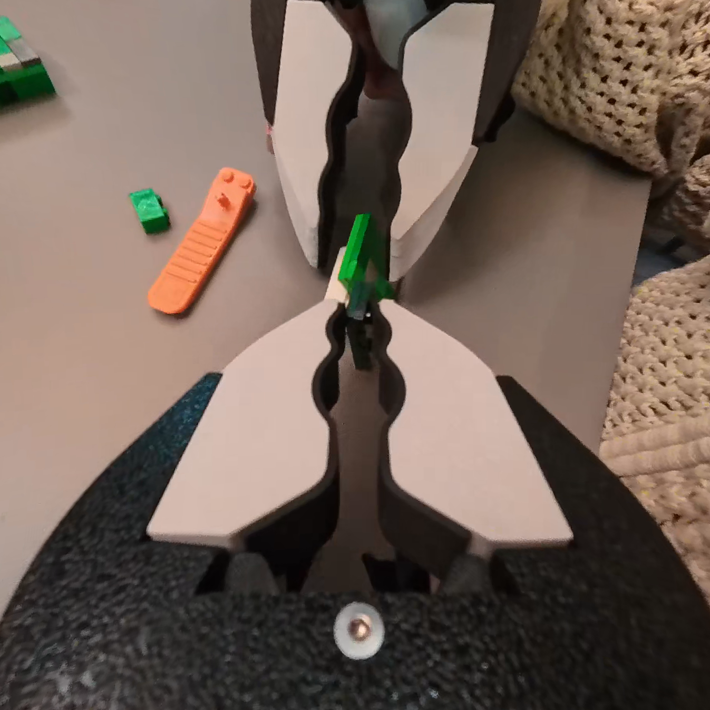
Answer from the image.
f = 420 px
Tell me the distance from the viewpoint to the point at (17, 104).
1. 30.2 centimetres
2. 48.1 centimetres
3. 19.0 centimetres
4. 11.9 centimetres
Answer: 3.
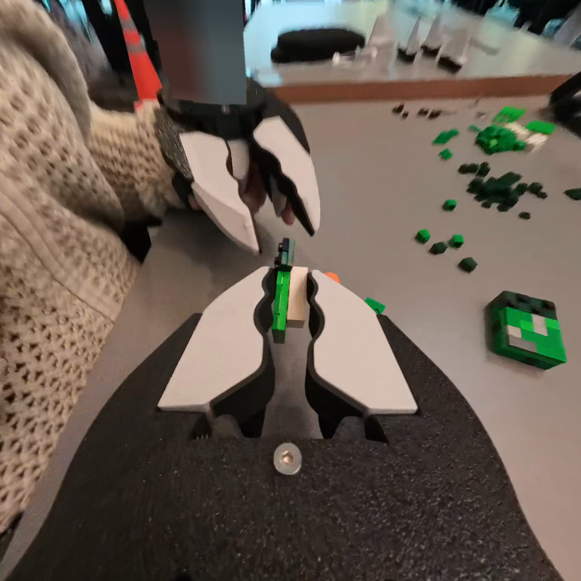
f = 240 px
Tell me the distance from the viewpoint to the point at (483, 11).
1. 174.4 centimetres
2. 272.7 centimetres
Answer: 2.
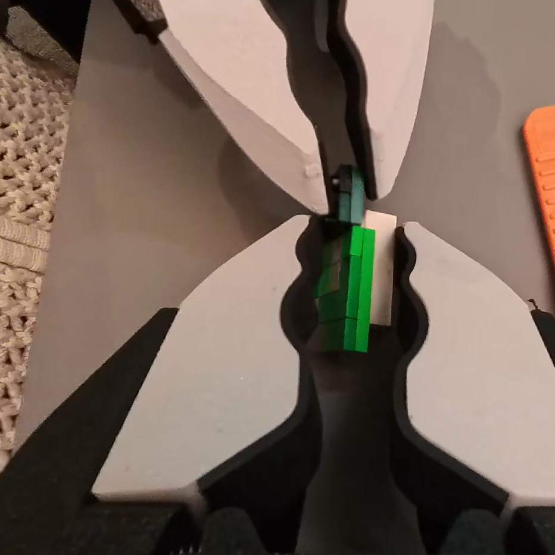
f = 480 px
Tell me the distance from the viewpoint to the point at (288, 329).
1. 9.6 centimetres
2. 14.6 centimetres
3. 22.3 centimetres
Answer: 1.
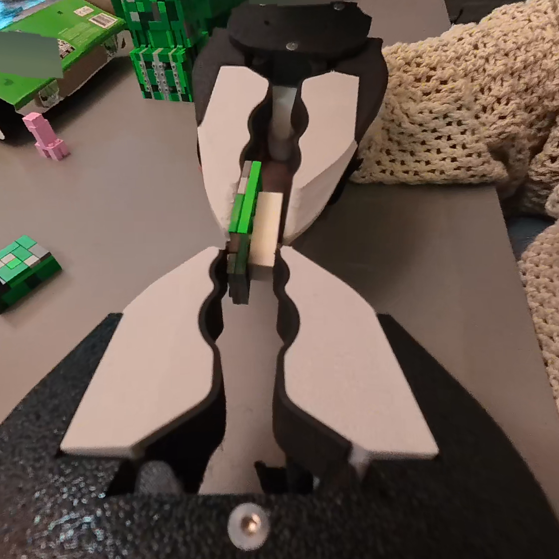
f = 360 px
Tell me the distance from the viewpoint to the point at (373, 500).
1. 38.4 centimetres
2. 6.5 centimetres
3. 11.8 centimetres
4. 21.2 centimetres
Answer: 2.
